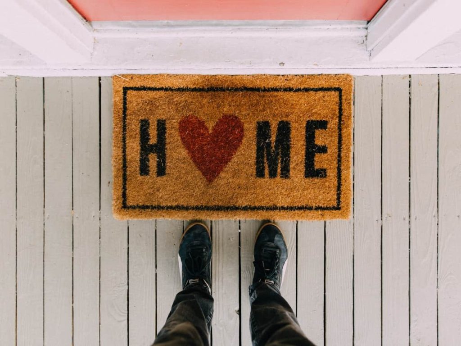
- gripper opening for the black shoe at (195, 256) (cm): 10
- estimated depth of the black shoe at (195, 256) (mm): 1206
